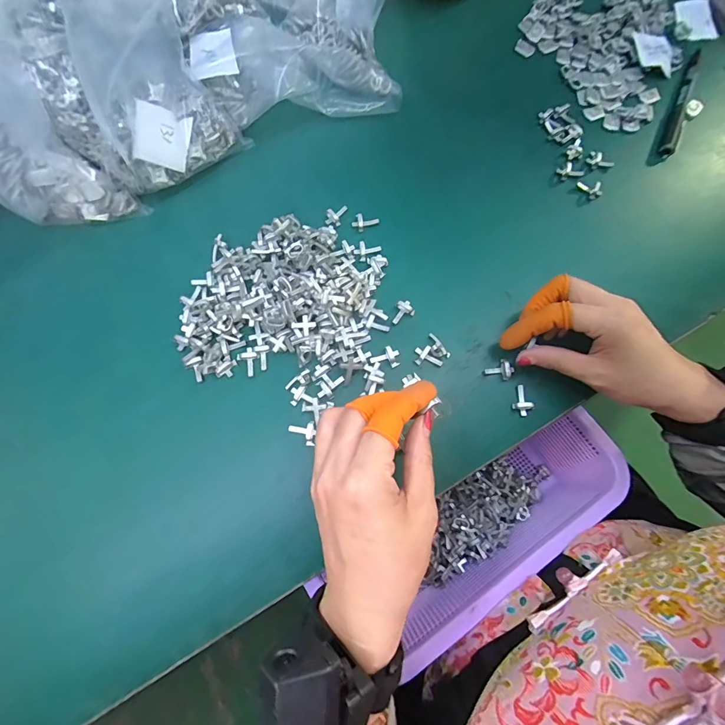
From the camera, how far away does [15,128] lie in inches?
12.80

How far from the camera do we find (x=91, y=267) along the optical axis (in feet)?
1.10

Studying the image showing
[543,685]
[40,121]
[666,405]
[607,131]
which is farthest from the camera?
[607,131]

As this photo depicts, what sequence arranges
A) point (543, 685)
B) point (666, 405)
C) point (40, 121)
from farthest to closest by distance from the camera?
1. point (40, 121)
2. point (666, 405)
3. point (543, 685)

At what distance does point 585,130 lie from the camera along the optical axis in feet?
1.23

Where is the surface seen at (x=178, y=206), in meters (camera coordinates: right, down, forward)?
(-0.172, -0.147, 0.354)

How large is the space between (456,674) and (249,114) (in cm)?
51.5

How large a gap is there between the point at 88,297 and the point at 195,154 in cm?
15.8

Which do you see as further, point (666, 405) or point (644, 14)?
point (644, 14)

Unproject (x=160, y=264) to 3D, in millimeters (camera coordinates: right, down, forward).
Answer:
(-179, -87, 334)

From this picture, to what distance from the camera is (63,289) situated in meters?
0.33

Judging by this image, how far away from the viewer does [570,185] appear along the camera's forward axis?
36.5cm

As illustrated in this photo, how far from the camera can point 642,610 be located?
0.668 feet

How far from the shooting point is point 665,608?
20.0 cm

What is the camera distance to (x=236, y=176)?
364 mm

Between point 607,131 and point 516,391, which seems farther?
point 607,131

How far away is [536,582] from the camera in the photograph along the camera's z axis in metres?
0.30

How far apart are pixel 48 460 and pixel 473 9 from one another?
621 mm

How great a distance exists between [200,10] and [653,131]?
0.45m

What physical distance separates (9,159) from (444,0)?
0.48m

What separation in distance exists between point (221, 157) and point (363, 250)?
167 mm

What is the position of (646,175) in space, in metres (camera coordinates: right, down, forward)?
(0.282, -0.186, 0.375)

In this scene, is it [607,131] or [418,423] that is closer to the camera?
[418,423]
